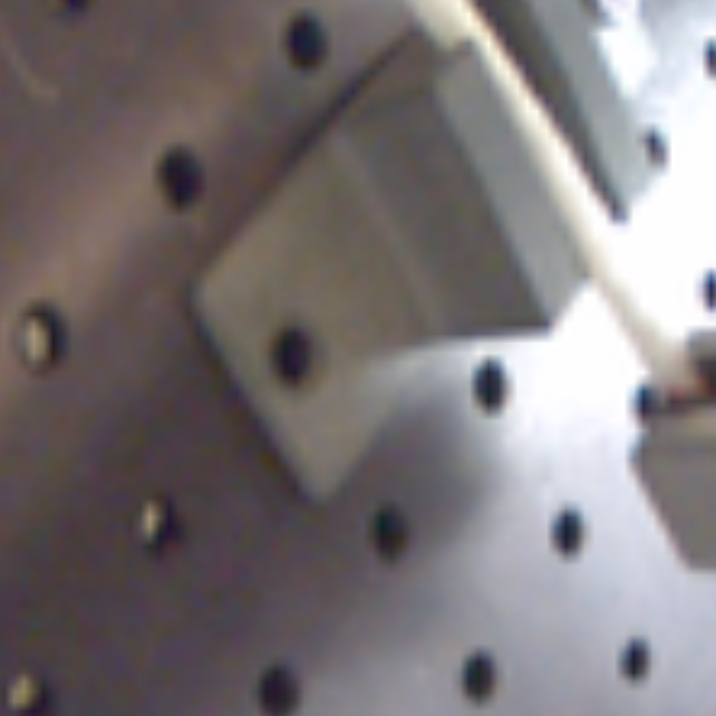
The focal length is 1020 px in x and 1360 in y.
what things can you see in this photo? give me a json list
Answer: ["metal plate with holes", "grey angled metal piece", "pale thin strip", "grey blocky part at the right edge"]
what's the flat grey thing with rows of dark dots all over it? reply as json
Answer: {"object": "metal plate with holes"}
Depth-wise, how much farther is point (662, 217) than point (159, 643), in inches? Answer in JSON.
Answer: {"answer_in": 1.8}
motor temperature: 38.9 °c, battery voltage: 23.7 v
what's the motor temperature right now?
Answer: the motor temperature is 38.9 °c.
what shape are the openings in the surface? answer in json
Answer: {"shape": "round"}
